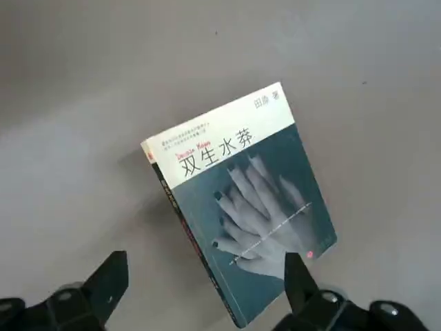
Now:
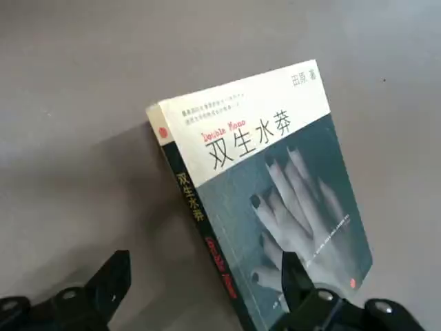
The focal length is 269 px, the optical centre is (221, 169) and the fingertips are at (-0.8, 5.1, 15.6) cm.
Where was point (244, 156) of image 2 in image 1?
[209, 165]
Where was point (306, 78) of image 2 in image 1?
[269, 99]
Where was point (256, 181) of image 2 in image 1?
[219, 182]
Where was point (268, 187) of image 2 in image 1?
[229, 185]
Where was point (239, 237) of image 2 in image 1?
[203, 218]
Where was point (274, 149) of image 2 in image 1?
[236, 158]
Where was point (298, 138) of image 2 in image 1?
[259, 147]
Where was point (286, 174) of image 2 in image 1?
[246, 174]
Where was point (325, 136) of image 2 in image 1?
[288, 142]
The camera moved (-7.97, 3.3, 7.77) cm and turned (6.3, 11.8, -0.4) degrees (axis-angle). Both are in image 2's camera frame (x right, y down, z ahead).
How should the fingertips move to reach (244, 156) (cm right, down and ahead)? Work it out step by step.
Same point in image 1: (209, 165)
Lens distortion: small
Without the rotation = (209, 165) rotated by (-6.3, -11.8, 0.4) degrees = (152, 195)
Disparity in x = 152 - 244 = -92 px
Pixels from centre = 152 - 221 = -69 px
Depth = (focal length * move right - pixels from centre * move ahead) / disparity = (269 * (-7.97) - (-69) * 7.77) / (-92) = (-2143.93 - (-536.13)) / (-92) = -1607.8 / (-92) = 17.5 cm
Right of the camera = (x - centre x) * depth / focal length = (244 - 221) * 17.5 / 269 = 1.5 cm
Down from the camera = (y - centre y) * depth / focal length = (156 - 169) * 17.5 / 269 = -0.8 cm
From the fingertips = (right, down, depth) - fingertips = (1.5, -0.8, 17.5) - (-0.8, 5.1, 15.6) = (2.3, -5.9, 1.9) cm
If I closed now, would that point be between the fingertips? no
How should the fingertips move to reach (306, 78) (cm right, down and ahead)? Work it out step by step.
Same point in image 1: (269, 99)
Lens distortion: small
Without the rotation = (269, 99) rotated by (-6.3, -11.8, 0.4) degrees = (213, 131)
Disparity in x = 213 - 306 = -93 px
Pixels from centre = 213 - 221 = -8 px
Depth = (focal length * move right - pixels from centre * move ahead) / disparity = (269 * (-7.97) - (-8) * 7.77) / (-93) = (-2143.93 - (-62.16)) / (-93) = -2081.77 / (-93) = 22.4 cm
Right of the camera = (x - centre x) * depth / focal length = (306 - 221) * 22.4 / 269 = 7.1 cm
Down from the camera = (y - centre y) * depth / focal length = (78 - 169) * 22.4 / 269 = -7.6 cm
From the fingertips = (right, down, depth) - fingertips = (7.1, -7.6, 22.4) - (-0.8, 5.1, 15.6) = (7.9, -12.7, 6.8) cm
If I closed now, would that point be between the fingertips? no
